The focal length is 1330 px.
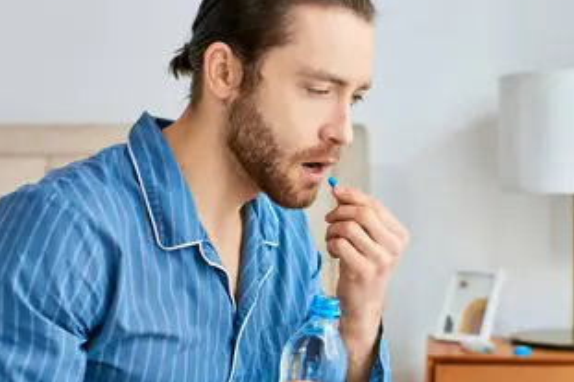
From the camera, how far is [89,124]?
10.5 feet

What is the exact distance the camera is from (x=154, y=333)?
1419 mm

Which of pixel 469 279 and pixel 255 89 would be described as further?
pixel 469 279

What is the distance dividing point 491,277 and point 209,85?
5.15ft

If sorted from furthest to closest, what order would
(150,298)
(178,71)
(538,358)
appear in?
(538,358), (178,71), (150,298)

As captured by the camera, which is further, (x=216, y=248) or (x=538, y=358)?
(x=538, y=358)

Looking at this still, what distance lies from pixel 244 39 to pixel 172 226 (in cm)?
23

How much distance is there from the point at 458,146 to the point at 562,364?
25.9 inches

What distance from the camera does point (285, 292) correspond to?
1.65m

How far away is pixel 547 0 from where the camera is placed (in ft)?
10.3

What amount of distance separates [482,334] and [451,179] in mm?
443

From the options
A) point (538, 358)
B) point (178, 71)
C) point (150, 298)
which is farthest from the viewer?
point (538, 358)

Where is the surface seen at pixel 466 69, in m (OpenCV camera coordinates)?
(0.43, -0.29, 3.16)

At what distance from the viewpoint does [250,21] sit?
5.04 ft

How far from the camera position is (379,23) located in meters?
3.16

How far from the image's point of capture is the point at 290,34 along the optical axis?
59.6 inches

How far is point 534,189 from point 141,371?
153cm

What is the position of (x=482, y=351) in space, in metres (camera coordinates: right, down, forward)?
(0.42, 0.34, 2.81)

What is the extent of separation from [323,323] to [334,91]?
0.89 ft

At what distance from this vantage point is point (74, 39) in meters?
3.25

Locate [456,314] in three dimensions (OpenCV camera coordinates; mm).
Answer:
(386, 281, 2999)

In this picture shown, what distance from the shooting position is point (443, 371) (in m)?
2.76

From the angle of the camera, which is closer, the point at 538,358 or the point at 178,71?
the point at 178,71
